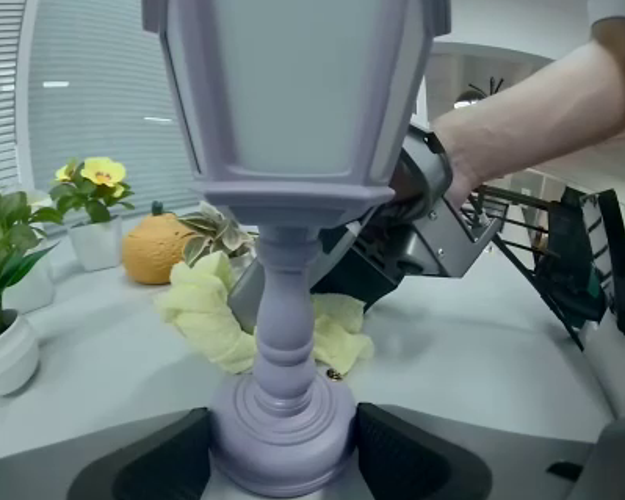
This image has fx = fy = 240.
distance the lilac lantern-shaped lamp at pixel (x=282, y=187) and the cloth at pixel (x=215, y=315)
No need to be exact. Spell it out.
eight centimetres
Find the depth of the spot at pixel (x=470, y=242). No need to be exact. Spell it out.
fourteen centimetres
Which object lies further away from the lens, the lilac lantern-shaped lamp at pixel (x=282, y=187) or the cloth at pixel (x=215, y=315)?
the cloth
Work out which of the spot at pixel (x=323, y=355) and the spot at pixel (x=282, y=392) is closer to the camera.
the spot at pixel (x=282, y=392)
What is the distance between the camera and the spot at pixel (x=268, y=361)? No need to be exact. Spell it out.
eight centimetres
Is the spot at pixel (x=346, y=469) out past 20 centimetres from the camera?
nope
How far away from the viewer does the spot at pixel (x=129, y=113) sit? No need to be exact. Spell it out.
fifty-nine centimetres
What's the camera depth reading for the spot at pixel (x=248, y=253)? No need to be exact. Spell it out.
twenty-one centimetres
